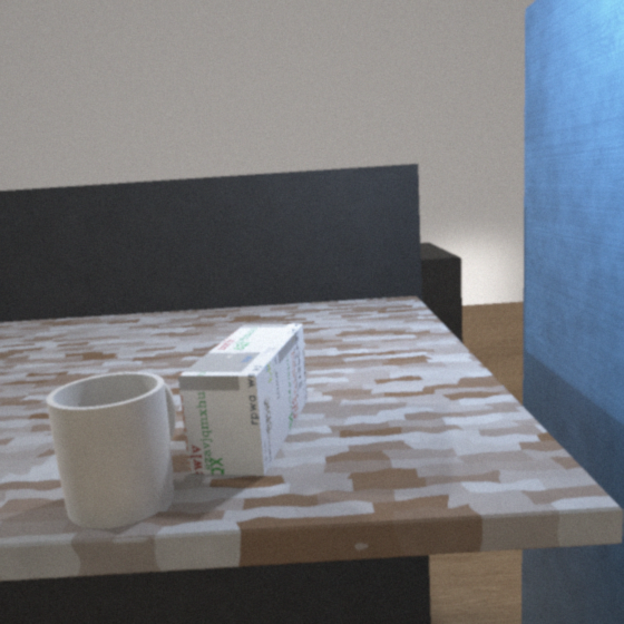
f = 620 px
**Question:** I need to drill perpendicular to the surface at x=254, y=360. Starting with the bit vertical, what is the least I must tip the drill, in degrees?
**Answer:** 0°

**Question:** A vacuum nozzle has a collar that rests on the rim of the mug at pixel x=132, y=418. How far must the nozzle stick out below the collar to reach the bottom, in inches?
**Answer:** 3.5 inches

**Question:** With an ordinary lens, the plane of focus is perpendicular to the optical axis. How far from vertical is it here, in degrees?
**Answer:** 12°

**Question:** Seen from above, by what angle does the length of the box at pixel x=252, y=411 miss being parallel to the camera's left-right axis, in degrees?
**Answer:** 79°

